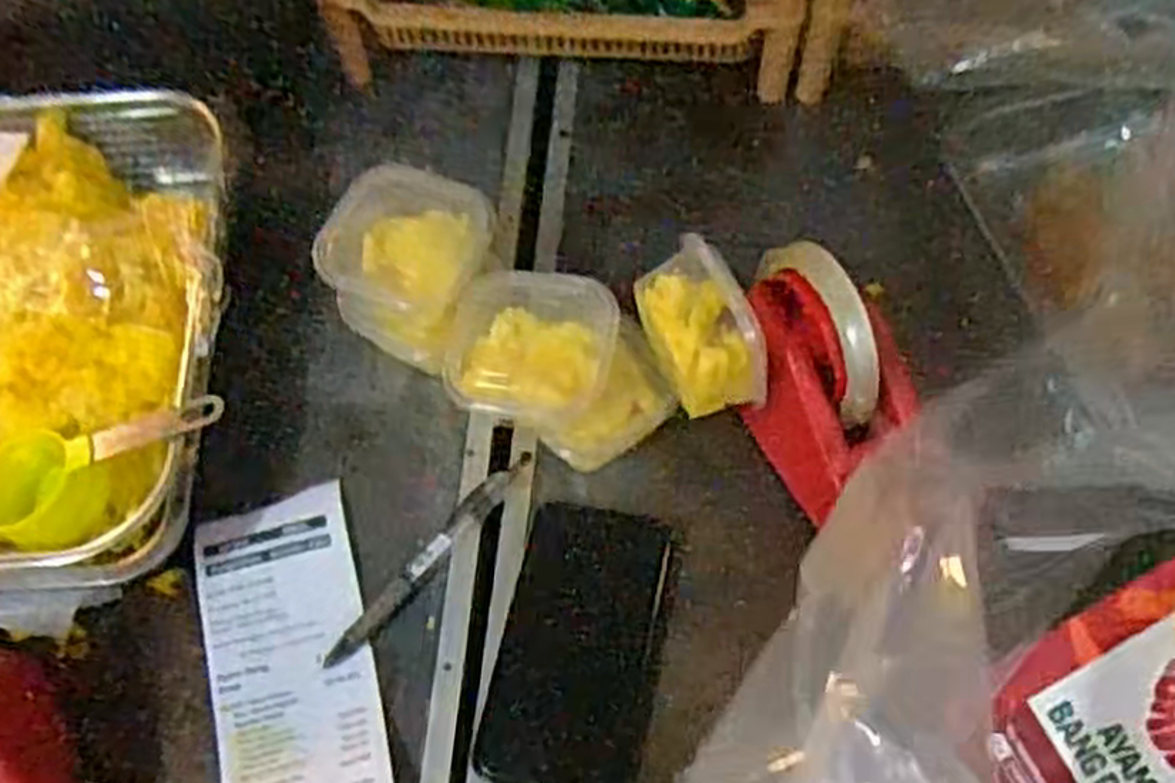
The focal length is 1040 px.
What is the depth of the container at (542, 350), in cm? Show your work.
Endpoints: (445, 353), (613, 352)
True span: about 8.4 cm
Span in pixels = sqrt((613 - 445)^2 + (353 - 352)^2) = 168 px
Depth = focal length * true span / span in pixels = 1040 * 8.4 / 168 = 52.0 cm
